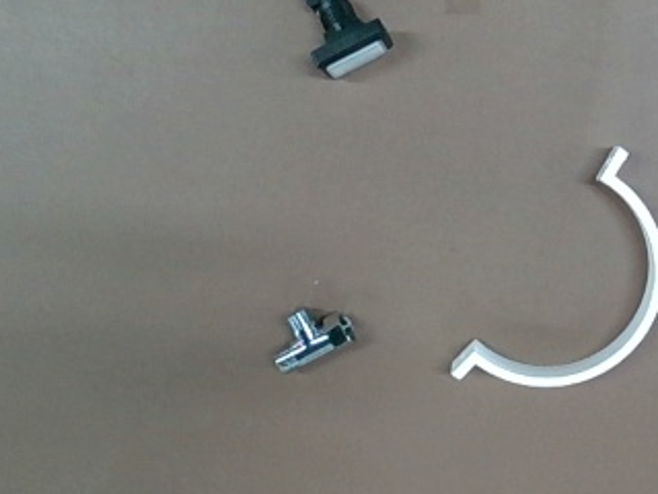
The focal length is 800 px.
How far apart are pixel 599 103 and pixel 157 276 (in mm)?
333

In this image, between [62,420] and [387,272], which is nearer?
[387,272]

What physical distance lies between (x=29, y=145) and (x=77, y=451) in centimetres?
22.7

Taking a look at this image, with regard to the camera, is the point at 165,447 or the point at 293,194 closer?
the point at 293,194

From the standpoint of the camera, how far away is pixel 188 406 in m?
0.605

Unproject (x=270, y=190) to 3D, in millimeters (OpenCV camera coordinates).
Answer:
(-39, -39, 571)

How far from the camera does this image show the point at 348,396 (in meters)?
0.581

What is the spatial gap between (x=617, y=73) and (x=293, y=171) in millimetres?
231

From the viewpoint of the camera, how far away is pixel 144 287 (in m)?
0.598

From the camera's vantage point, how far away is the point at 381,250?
1.843 feet

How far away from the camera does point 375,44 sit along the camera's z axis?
52.3cm

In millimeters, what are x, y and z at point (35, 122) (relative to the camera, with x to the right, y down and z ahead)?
(-200, -85, 595)

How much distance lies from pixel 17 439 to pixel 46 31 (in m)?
0.298

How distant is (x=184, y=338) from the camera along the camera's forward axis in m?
0.598

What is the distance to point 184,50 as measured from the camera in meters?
0.568

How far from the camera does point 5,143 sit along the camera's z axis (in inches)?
23.69

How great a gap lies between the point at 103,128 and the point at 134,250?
3.40 inches

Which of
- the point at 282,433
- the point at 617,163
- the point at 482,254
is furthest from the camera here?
the point at 282,433

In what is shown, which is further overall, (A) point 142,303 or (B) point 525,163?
(A) point 142,303

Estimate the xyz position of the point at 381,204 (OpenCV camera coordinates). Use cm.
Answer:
(3.7, -2.9, 55.7)

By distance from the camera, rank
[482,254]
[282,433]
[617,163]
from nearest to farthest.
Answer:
[617,163], [482,254], [282,433]

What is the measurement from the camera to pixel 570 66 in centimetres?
52.0

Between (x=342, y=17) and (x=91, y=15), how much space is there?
0.572 feet
